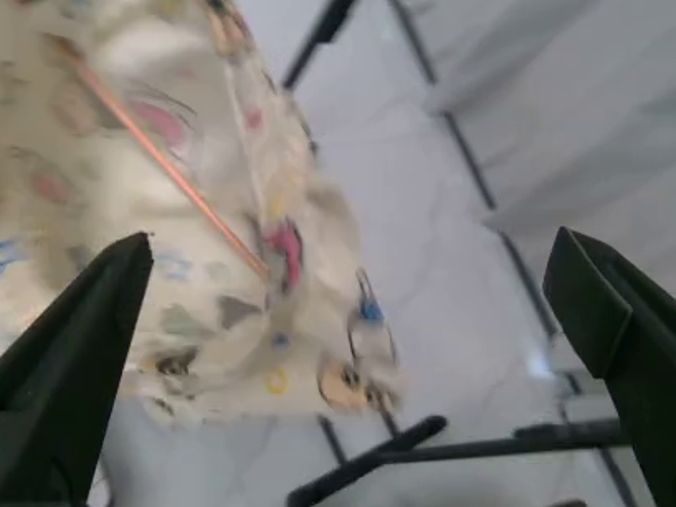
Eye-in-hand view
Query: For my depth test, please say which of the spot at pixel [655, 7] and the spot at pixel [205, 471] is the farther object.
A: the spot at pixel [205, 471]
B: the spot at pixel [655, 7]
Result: B
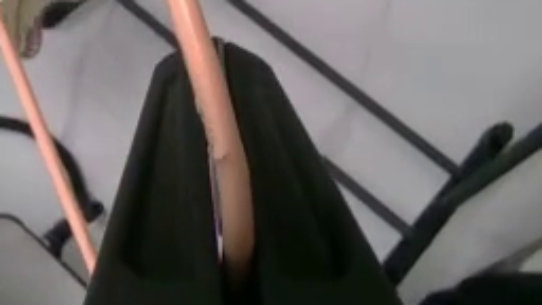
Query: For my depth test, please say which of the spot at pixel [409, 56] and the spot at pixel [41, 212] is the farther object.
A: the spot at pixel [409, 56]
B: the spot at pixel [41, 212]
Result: A
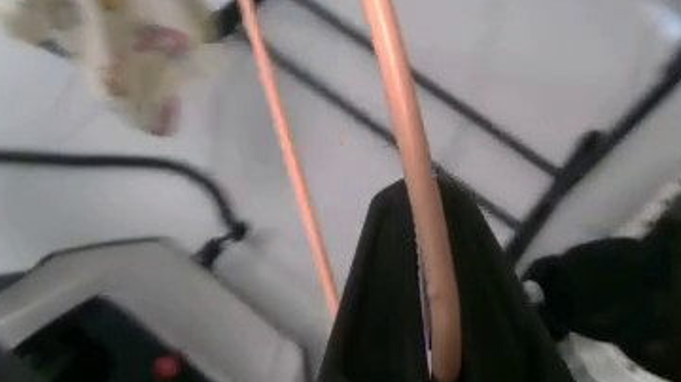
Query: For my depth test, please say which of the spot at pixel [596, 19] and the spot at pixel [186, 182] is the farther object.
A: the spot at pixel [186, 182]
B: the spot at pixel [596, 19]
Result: B
